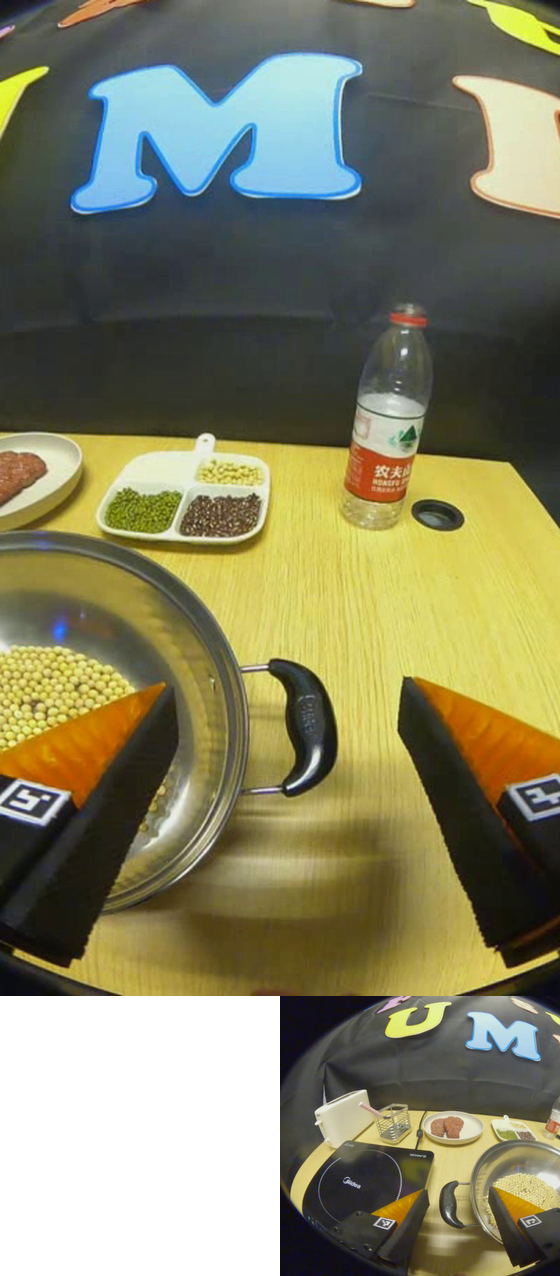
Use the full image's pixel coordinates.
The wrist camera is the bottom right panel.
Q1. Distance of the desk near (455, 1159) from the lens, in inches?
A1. 12.5 inches

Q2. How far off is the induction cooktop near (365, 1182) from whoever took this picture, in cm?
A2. 20.6 centimetres

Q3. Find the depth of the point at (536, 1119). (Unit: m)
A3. 0.420 metres

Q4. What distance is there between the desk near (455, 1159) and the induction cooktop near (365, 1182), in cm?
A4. 23.1 centimetres

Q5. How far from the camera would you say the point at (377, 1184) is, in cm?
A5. 20.2 centimetres

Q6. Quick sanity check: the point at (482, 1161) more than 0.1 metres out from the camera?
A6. Yes

